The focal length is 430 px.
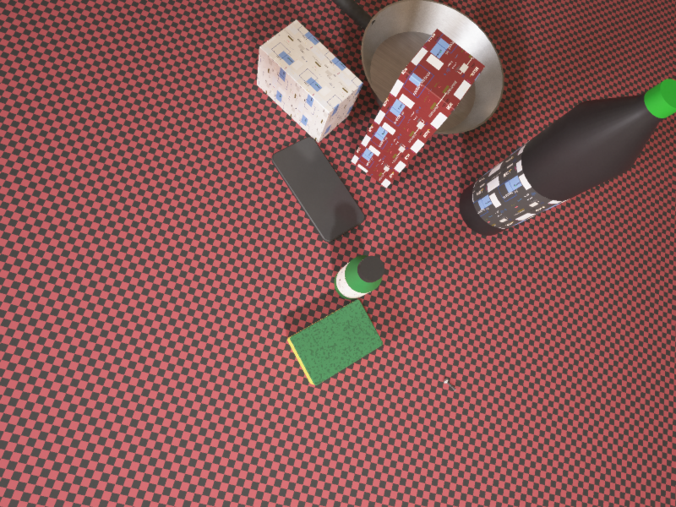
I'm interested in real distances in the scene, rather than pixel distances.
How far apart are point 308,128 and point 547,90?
1.491 ft

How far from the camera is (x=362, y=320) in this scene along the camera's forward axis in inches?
21.81

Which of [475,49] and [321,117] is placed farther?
[475,49]

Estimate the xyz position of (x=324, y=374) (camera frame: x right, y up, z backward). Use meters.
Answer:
(-0.016, -0.150, -0.528)

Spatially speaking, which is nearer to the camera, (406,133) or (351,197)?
(406,133)

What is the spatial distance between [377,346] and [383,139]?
26.8cm

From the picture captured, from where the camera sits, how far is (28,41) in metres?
0.58

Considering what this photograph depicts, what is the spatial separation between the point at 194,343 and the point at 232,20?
19.10 inches

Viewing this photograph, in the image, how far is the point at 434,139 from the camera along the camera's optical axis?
68.7 centimetres

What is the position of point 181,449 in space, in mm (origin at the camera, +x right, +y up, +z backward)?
(-185, -232, -505)

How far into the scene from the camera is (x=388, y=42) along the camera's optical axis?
0.71m

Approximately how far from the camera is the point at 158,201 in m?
0.57

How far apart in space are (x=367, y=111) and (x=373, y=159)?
0.11 meters

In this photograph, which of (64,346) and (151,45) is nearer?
(64,346)

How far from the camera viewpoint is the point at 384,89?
0.68 metres

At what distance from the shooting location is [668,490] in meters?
0.63

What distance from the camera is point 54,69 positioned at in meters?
0.58
